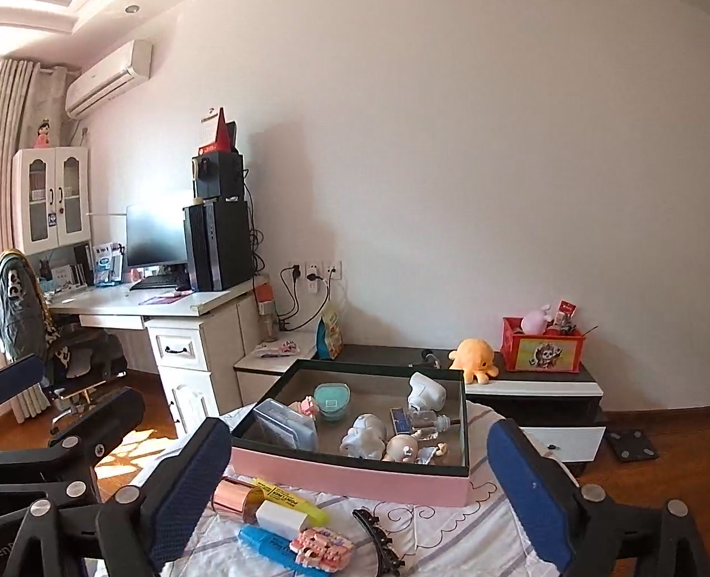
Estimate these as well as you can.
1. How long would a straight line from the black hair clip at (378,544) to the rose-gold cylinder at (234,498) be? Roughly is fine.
148 millimeters
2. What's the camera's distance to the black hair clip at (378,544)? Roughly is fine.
257 millimeters
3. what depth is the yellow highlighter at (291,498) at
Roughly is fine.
318 millimeters
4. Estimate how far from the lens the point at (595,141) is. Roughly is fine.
1171 millimeters
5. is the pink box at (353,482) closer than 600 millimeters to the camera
yes
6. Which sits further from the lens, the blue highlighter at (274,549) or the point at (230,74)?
the point at (230,74)
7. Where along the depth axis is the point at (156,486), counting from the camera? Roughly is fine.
66 millimeters
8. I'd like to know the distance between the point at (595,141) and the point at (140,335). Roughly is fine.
2790 millimeters
